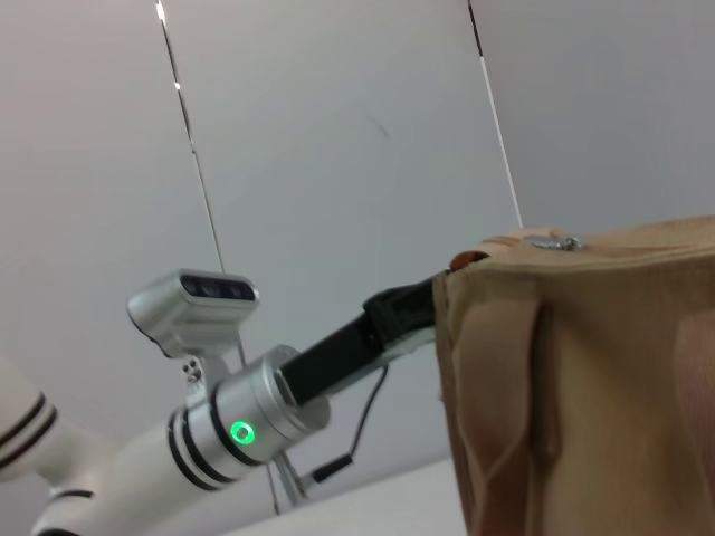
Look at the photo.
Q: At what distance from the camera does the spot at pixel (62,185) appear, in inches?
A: 29.8 in
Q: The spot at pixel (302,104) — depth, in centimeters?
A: 83.1 cm
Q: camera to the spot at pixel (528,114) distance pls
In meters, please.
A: 0.834 m
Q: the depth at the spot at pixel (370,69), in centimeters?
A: 85.6 cm
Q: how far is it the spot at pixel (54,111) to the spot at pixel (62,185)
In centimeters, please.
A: 8.4 cm
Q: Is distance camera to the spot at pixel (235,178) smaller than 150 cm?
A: yes
